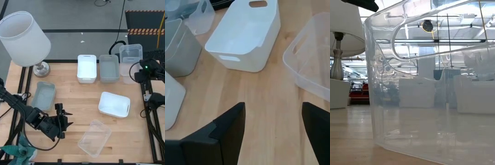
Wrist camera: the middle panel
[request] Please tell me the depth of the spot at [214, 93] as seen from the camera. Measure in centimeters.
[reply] Approximately 39.3 centimeters.
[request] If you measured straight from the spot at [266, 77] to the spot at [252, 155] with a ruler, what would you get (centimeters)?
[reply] Approximately 17.2 centimeters.
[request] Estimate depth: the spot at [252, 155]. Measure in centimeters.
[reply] Approximately 27.8 centimeters.
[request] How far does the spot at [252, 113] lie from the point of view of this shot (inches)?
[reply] Approximately 12.7 inches.
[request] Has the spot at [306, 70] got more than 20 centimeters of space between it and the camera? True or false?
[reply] True.
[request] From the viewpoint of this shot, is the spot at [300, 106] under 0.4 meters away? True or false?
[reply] True.
